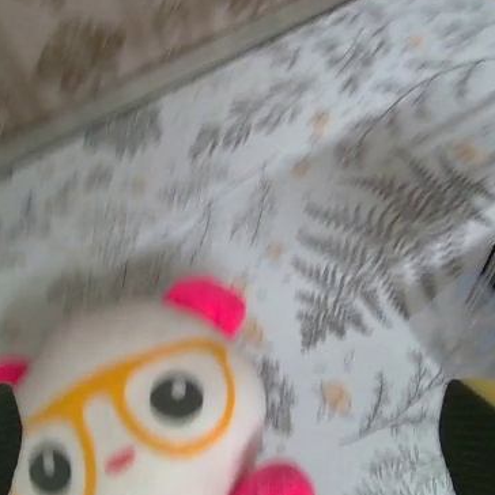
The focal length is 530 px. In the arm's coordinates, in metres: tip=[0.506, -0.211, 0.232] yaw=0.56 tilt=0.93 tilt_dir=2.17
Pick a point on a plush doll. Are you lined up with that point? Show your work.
Plush doll: pixel (139, 422)
Where the gripper would land if it went straight down: (246, 452)
Gap right in the picture ≈ -0.042 m
Gap up in the picture ≈ 0.011 m
Picture right, in the arm's axes = (cos(yaw), sin(yaw)) = (cos(0.56), sin(0.56)) = (0.847, 0.531)
Picture up, in the arm's axes = (-sin(yaw), cos(yaw)) = (-0.531, 0.847)
Move = gap right × picture right + gap up × picture up = -0.042 × (0.847, 0.531) + 0.011 × (-0.531, 0.847) = (-0.041, -0.013) m
Goal = tip + move = (0.506, -0.211) + (-0.041, -0.013) = (0.465, -0.224) m
Length of the move = √((-0.041)² + (-0.013)²) = 0.043 m
Lined up (within 0.02 m)? 0.043 ≥ 0.02, so no
